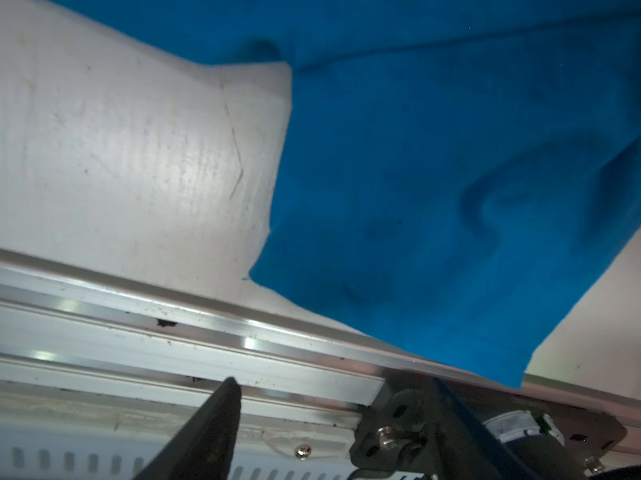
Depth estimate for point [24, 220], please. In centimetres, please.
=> 9.9
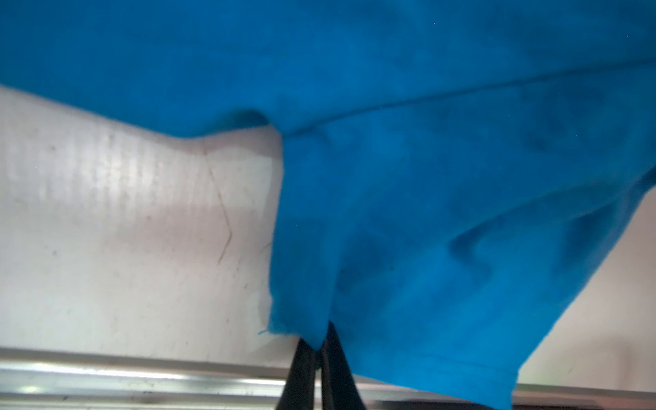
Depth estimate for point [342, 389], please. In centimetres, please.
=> 6.1
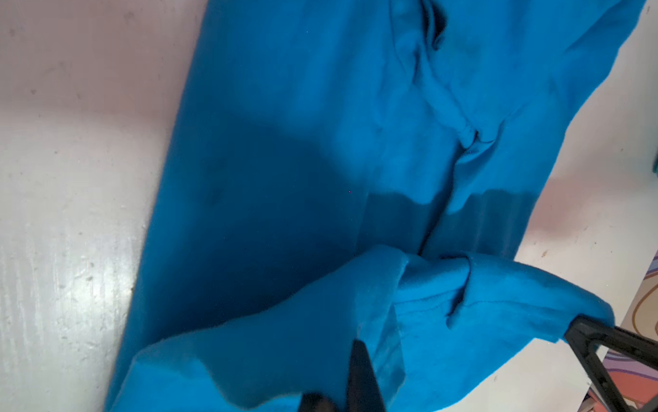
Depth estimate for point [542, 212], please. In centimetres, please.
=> 26.2
